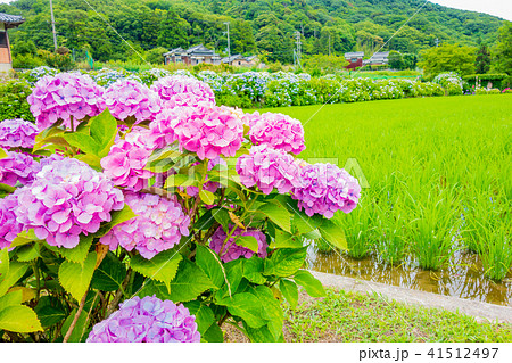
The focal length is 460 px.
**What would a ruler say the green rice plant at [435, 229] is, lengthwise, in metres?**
0.45 meters

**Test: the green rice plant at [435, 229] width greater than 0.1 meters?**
yep

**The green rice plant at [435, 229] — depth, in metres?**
2.68 meters

